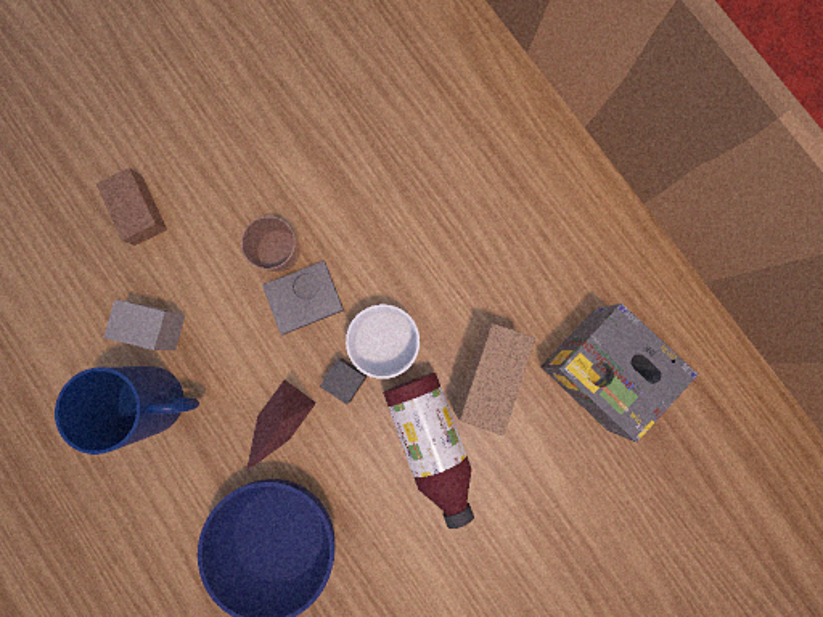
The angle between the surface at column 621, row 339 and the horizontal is 0°.
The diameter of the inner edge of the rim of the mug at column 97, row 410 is 74mm.
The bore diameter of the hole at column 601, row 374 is 25mm.
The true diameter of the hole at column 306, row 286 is 30mm.
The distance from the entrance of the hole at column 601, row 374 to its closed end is 17mm.
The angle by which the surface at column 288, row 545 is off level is 0°.
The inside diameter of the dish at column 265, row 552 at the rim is 127mm.
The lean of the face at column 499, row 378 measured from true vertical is 90°.
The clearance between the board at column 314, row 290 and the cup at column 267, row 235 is 7mm.
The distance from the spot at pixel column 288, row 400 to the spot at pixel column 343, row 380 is 61mm.
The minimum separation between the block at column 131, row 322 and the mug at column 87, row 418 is 22mm.
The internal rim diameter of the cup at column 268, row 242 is 55mm.
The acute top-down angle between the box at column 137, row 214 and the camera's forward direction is 23°.
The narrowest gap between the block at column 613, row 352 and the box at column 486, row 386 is 33mm.
